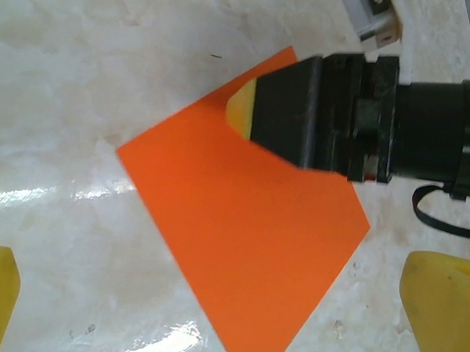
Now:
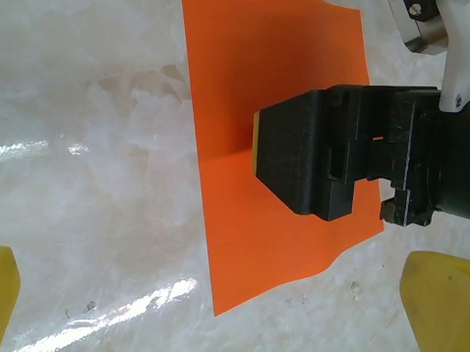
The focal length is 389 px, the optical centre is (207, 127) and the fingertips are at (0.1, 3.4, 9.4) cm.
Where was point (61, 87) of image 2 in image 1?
[74, 141]
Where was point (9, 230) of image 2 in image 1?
[26, 259]
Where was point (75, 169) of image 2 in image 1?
[83, 209]
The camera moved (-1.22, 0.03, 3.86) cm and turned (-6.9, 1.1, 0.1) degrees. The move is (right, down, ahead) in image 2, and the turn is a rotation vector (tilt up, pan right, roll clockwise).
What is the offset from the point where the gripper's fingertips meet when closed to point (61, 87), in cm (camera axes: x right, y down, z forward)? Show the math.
Match in image 1: (74, 141)
Lens distortion: small
Without the rotation = (74, 141) rotated by (6.9, -1.1, -0.1) degrees = (65, 94)
Disparity in y = 94 − 87 = 7 px, too small to triangulate
Estimated depth ≈ 17.1 cm
Right of the camera = (x − centre x) × depth ÷ focal length = (61 − 207) × 17.1 ÷ 389 = -6.4 cm
Down from the camera = (y − centre y) × depth ÷ focal length = (87 − 127) × 17.1 ÷ 389 = -1.8 cm
Offset = (right, down, depth) − fingertips = (-6.4, -1.8, 17.1) − (0.1, 3.4, 9.4) = (-6.5, -5.2, 7.7) cm
Between the fingers? no
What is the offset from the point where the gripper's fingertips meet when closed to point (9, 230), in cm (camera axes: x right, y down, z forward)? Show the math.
Match in image 1: (26, 259)
Lens distortion: small
Without the rotation = (26, 259) rotated by (6.9, -1.1, -0.1) degrees = (23, 210)
Disparity in y = 210 − 230 = -20 px
Pixels from centre = 210 − 127 = 83 px
Depth = (focal length × move down − pixels from centre × move ahead) ÷ disparity = (389 × 0.03 − 83 × 3.86) ÷ (-20) = (11.67 − 320.38) ÷ (-20) = -308.71 ÷ (-20) = 15.4 cm
Right of the camera = (x − centre x) × depth ÷ focal length = (9 − 207) × 15.4 ÷ 389 = -7.8 cm
Down from the camera = (y − centre y) × depth ÷ focal length = (230 − 127) × 15.4 ÷ 389 = 4.1 cm
Offset = (right, down, depth) − fingertips = (-7.8, 4.1, 15.4) − (0.1, 3.4, 9.4) = (-7.9, 0.7, 6.0) cm
Between the fingers? no
